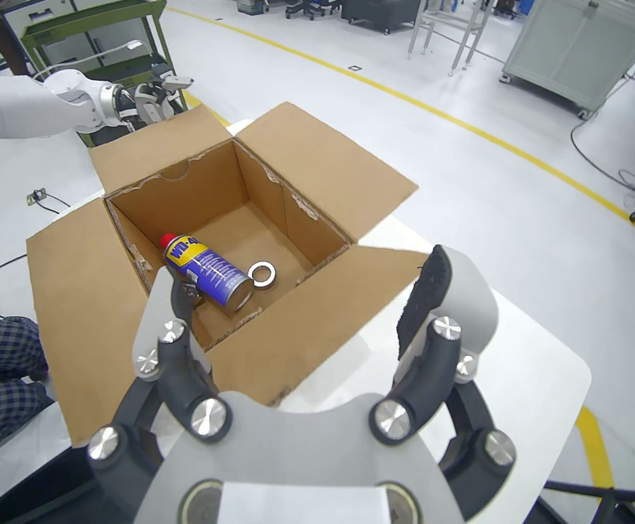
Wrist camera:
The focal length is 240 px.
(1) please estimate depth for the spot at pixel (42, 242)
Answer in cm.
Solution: 30.1 centimetres.
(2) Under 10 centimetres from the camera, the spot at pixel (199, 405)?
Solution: Yes.
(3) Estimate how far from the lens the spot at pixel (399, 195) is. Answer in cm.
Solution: 31.9 centimetres.
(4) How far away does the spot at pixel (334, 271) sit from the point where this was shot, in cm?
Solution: 26.3 centimetres.
